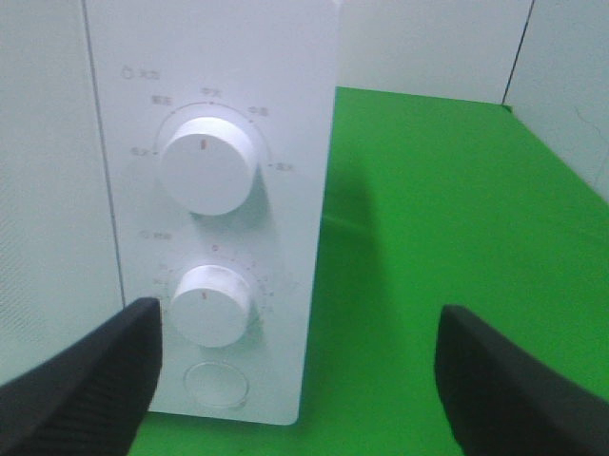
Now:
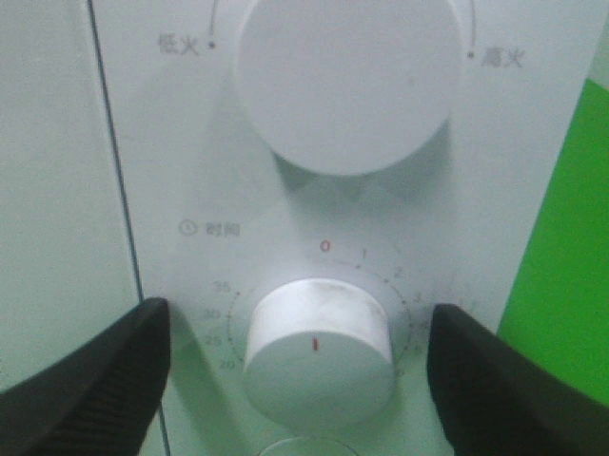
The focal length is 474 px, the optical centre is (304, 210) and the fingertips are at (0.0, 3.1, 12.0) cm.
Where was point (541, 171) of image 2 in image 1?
[314, 218]
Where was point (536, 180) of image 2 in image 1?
[313, 222]
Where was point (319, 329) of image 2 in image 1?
[205, 288]
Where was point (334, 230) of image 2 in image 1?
[219, 240]
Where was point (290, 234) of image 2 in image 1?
[197, 240]
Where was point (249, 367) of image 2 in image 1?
[171, 307]
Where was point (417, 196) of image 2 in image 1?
[257, 225]
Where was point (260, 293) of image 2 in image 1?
[183, 271]
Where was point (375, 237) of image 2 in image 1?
[240, 245]
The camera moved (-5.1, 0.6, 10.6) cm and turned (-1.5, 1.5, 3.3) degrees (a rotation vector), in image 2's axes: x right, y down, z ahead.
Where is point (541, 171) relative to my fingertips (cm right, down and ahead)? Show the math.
In image 1: (314, 218)
Lens distortion: small
Corrected for the turn = (314, 218) rotated by (1.5, -1.5, -3.3) degrees = (302, 205)
Disparity in x = 302 - 541 = -239 px
Pixels from centre = 302 - 304 = -2 px
Depth = (focal length * move right - pixels from centre * move ahead) / disparity = (474 * (-5.1) - (-2) * 10.6) / (-239) = (-2417.4 - (-21.2)) / (-239) = -2396.2 / (-239) = 10.0 cm
Right of the camera = (x - centre x) * depth / focal length = (541 - 304) * 10.0 / 474 = 5.0 cm
Down from the camera = (y - centre y) * depth / focal length = (171 - 210) * 10.0 / 474 = -0.8 cm
Offset = (right, down, depth) - fingertips = (5.0, -0.8, 10.0) - (0.0, 3.1, 12.0) = (5.0, -3.9, -2.0) cm
Would the fingertips close on that exact spot? no
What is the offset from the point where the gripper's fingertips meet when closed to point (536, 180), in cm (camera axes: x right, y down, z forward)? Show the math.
In image 1: (313, 222)
Lens distortion: small
Corrected for the turn = (313, 222) rotated by (1.5, -1.5, -3.3) degrees = (301, 209)
Disparity in x = 301 - 536 = -235 px
Pixels from centre = 301 - 304 = -3 px
Depth = (focal length * move right - pixels from centre * move ahead) / disparity = (474 * (-5.1) - (-3) * 10.6) / (-235) = (-2417.4 - (-31.8)) / (-235) = -2385.6 / (-235) = 10.2 cm
Right of the camera = (x - centre x) * depth / focal length = (536 - 304) * 10.2 / 474 = 5.0 cm
Down from the camera = (y - centre y) * depth / focal length = (180 - 210) * 10.2 / 474 = -0.6 cm
Offset = (right, down, depth) - fingertips = (5.0, -0.6, 10.2) - (0.0, 3.1, 12.0) = (5.0, -3.7, -1.8) cm
Would the fingertips close on that exact spot? no
